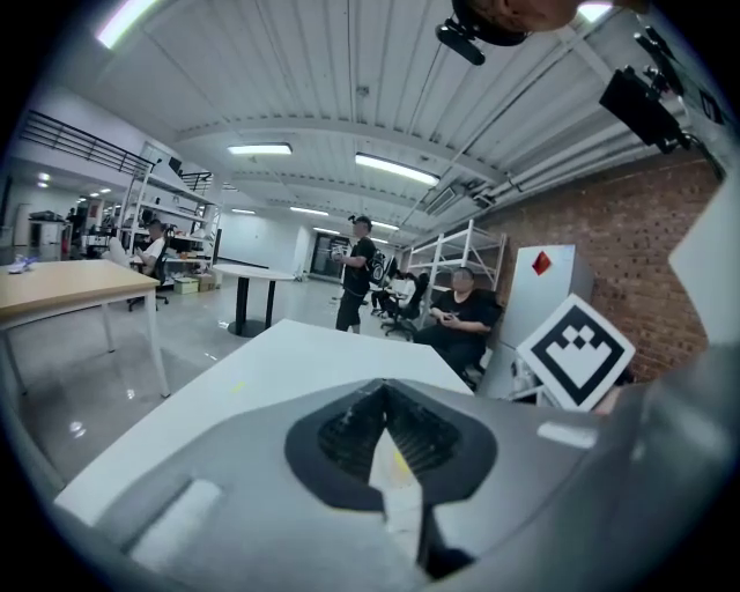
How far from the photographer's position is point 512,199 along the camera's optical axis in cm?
180.9

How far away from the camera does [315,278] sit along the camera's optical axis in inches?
183.09

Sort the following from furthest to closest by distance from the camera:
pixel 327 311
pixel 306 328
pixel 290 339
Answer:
pixel 327 311
pixel 306 328
pixel 290 339

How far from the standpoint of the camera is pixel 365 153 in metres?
2.189

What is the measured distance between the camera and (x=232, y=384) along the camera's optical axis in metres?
0.230

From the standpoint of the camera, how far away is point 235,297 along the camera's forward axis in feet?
8.622

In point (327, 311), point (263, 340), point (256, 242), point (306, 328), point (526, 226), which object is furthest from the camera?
point (256, 242)

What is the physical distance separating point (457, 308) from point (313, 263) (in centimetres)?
398.3

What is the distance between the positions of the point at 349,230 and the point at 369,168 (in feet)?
6.539

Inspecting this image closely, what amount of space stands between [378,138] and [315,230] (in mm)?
3284

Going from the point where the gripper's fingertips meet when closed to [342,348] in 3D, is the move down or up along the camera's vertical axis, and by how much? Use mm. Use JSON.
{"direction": "down", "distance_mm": 106}

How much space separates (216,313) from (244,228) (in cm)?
332.7

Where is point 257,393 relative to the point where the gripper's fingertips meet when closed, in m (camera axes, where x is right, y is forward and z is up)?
(-0.202, 0.123, -0.112)

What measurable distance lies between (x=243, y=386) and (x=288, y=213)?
4.979 meters

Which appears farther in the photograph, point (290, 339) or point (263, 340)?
point (290, 339)

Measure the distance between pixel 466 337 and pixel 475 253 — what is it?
3.774 ft

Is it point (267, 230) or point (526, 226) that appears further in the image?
point (267, 230)

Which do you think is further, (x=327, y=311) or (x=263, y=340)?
(x=327, y=311)

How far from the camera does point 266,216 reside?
4050mm

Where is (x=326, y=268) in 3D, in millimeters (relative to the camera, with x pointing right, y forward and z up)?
(-1301, 4612, 691)

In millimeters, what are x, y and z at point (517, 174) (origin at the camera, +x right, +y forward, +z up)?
(1897, 1643, 1601)

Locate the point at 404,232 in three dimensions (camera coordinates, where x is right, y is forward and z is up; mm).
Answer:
(780, 4419, 1619)

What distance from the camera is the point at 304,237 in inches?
170.41

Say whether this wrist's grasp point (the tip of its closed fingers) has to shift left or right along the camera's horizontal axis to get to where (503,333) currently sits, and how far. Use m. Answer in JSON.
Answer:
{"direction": "right", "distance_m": 1.032}

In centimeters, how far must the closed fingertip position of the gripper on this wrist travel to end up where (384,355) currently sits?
41.9

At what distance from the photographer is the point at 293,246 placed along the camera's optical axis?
427.3 cm

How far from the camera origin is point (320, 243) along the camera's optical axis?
4.484 metres
